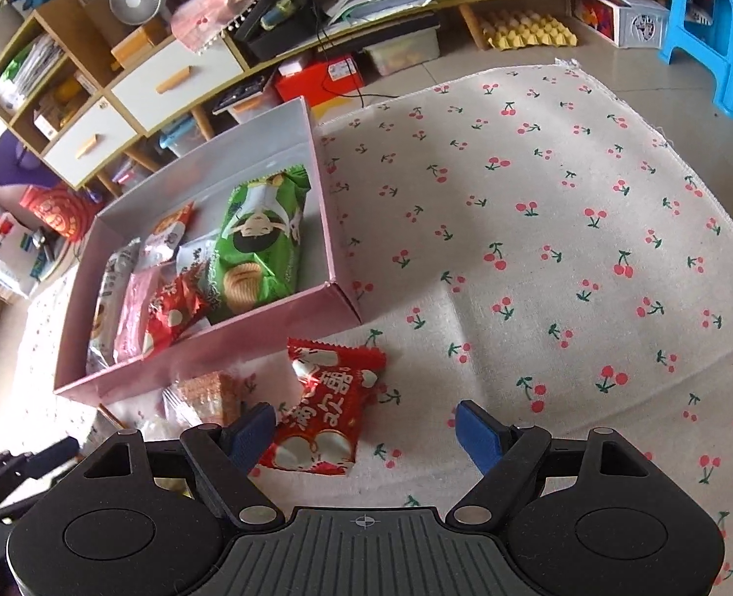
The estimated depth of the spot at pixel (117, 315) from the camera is 24.5 centimetres.
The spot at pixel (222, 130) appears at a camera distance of 104.5 centimetres.
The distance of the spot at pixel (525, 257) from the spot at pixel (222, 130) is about 115.0 centimetres.
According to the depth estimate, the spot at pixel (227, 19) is 66.5 centimetres from the camera.
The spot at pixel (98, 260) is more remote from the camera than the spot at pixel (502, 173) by 6.8 centimetres.
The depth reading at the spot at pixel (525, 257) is 18.9 centimetres.
